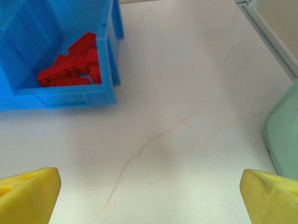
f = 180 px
Approach-axis distance from fingertips to the red legos seen at (72, 65), please. Reply in plain English.
Answer:
Around 9.6 inches to go.
The red legos seen at (72, 65): lateral and vertical shift needed to align the TCP? Reply in plain English.
Answer:
The offset is 5.3 inches left and 0.1 inches up.
